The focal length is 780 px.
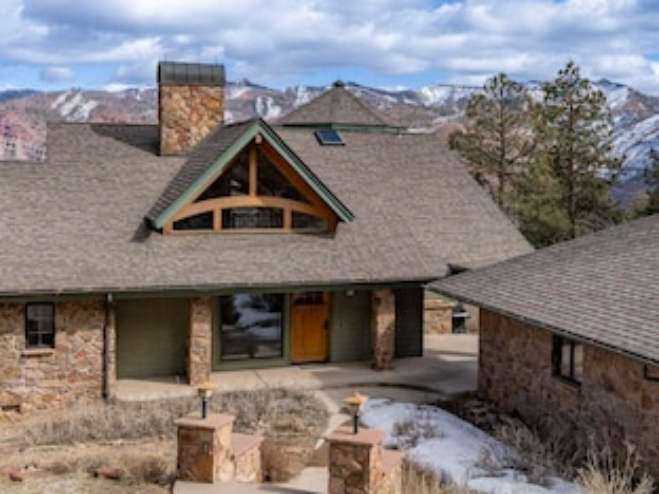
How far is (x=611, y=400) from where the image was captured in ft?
43.1

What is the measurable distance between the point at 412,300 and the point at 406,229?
2.02m

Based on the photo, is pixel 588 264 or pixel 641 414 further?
pixel 588 264

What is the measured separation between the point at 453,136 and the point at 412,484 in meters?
26.1

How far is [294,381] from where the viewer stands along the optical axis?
19.1 meters

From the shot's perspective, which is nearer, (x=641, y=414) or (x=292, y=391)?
(x=641, y=414)

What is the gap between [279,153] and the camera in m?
19.9

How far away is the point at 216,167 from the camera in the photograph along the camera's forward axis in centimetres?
1925

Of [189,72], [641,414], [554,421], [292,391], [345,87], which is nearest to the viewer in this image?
[641,414]

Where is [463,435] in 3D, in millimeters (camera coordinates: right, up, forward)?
(2565, -3585, 14868)

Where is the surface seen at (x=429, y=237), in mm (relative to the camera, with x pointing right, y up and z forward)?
(2977, 290, 22880)

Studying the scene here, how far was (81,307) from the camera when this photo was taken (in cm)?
1811

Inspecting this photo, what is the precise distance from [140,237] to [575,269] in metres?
10.4

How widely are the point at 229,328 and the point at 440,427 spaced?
7.10m

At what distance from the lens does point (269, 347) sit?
20.6m

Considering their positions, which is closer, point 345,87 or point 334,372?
point 334,372

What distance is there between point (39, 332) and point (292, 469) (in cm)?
766

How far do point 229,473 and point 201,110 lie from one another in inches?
485

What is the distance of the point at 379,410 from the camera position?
16320 millimetres

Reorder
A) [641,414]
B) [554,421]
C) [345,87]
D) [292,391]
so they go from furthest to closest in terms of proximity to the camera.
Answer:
[345,87], [292,391], [554,421], [641,414]

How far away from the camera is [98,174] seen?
838 inches

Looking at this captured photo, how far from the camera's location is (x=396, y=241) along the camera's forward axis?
830 inches

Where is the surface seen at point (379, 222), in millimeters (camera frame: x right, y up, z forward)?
(1414, 693, 21871)
